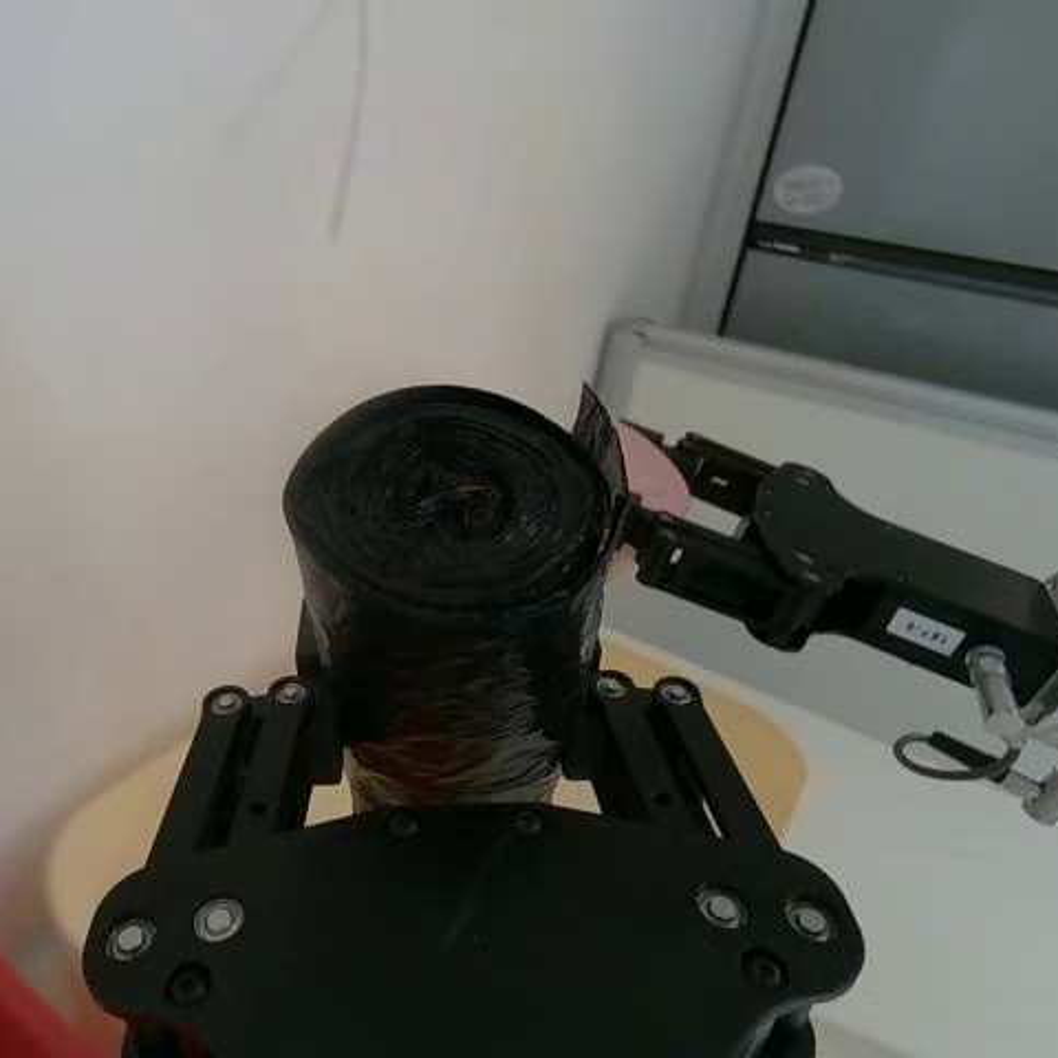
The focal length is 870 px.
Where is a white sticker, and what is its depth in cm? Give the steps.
Position in the image: (922, 627)
Opposite edges: (892, 619), (958, 645)
Size in the image = √((958 − 892)² + (645 − 619)²) = 71 px
Physical size ≈ 2.1 cm
Distance = focal length × physical size ÷ size in the image = 870 × 2.1 ÷ 71 = 25.7 cm
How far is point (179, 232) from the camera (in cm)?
31.1
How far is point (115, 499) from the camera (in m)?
0.336
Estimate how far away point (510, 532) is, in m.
0.128
